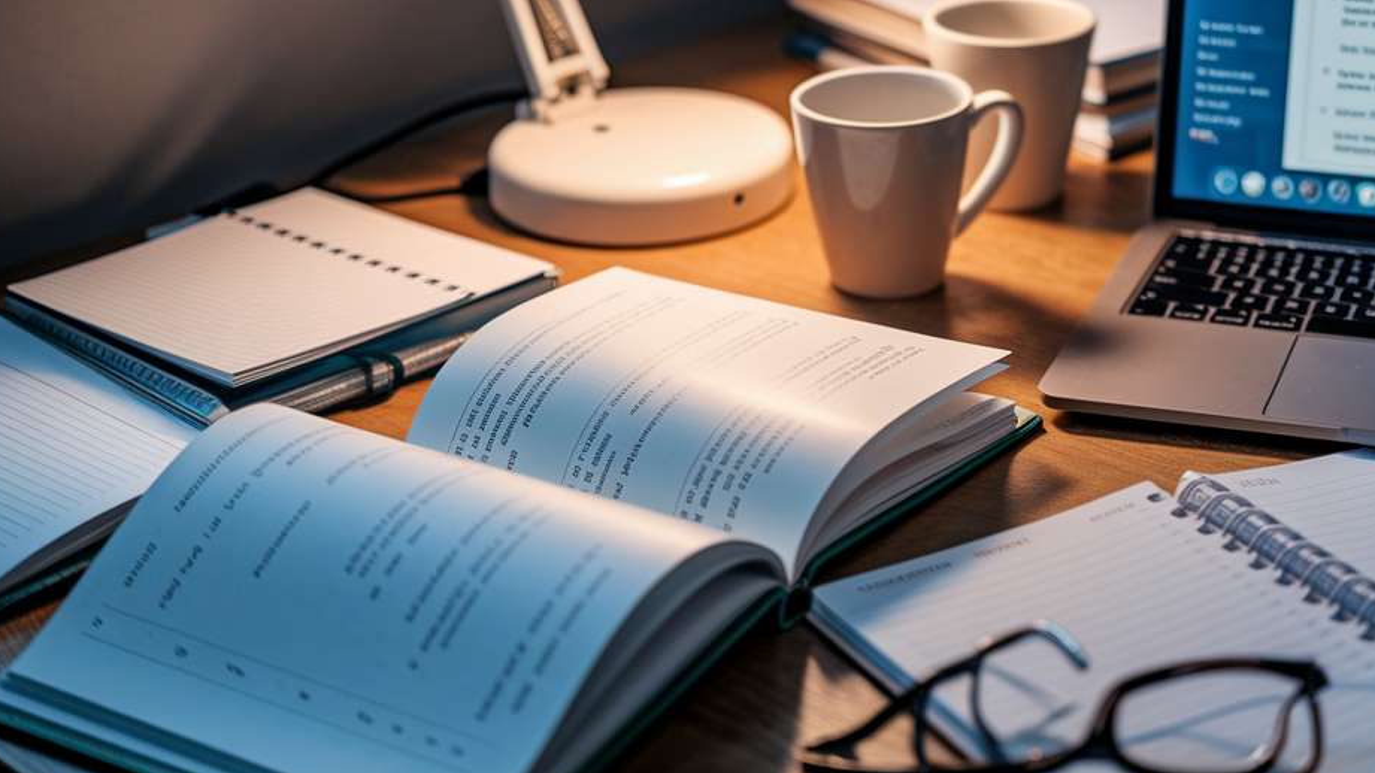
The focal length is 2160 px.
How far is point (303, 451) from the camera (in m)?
0.689
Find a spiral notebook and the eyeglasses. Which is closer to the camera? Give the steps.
Spiral notebook: at (273, 287), depth ≈ 84.3 cm
Eyeglasses: at (1123, 723), depth ≈ 62.5 cm
Depths: 62.5 < 84.3
Closer: eyeglasses
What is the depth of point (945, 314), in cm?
87.2
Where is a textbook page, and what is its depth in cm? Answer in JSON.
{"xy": [687, 400], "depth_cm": 72.9}
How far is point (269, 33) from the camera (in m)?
0.989
